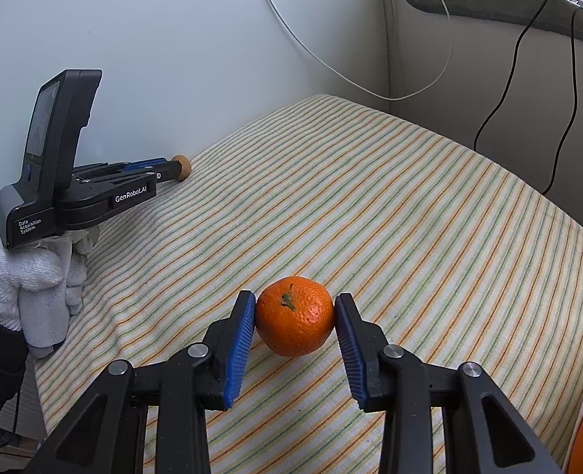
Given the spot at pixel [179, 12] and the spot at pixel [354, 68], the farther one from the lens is the spot at pixel [354, 68].
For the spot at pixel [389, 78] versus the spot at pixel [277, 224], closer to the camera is the spot at pixel [277, 224].
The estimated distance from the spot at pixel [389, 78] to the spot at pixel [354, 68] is 99 millimeters.
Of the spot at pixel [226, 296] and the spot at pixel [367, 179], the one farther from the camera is the spot at pixel [367, 179].
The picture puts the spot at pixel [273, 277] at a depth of 166 millimeters.
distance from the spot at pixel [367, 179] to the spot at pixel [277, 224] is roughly 79 millimeters
